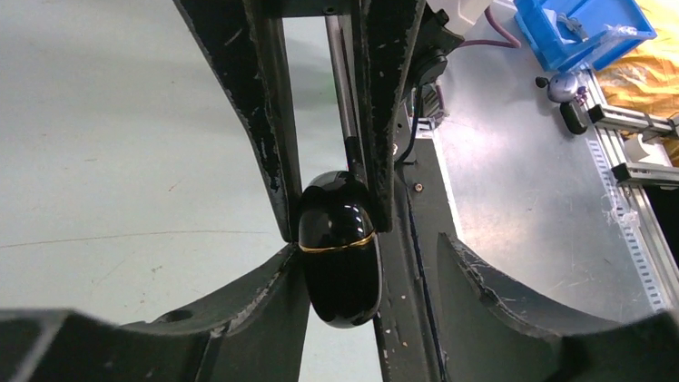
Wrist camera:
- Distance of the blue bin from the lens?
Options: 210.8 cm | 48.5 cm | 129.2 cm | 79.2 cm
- 79.2 cm
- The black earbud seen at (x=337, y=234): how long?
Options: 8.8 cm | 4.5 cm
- 4.5 cm
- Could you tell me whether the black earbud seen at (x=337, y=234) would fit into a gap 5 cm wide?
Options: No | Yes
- Yes
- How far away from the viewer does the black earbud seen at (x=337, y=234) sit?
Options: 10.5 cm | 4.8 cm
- 10.5 cm
